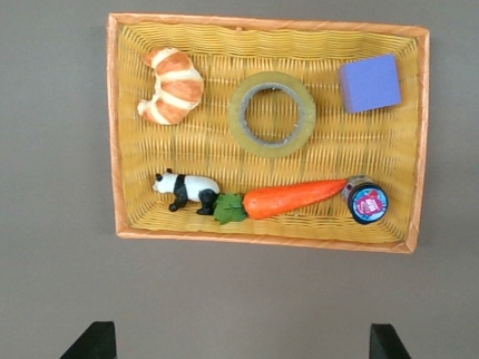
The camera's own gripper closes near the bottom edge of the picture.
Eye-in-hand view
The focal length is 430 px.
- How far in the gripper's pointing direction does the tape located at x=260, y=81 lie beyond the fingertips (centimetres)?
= 39.7
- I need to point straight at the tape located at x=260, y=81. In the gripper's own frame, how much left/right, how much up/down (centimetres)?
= left: 0.3, up: 16.0
